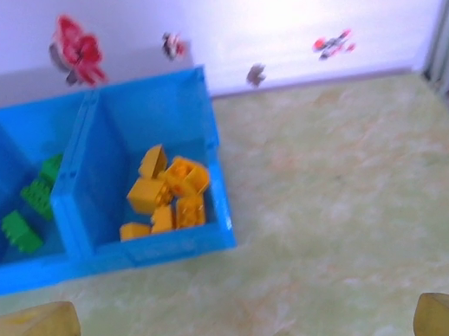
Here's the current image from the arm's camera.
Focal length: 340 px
(1) Which of the green lego at pixel 22,235 and the orange lego at pixel 148,194 sits nearer to my fingertips?
Solution: closer: the orange lego
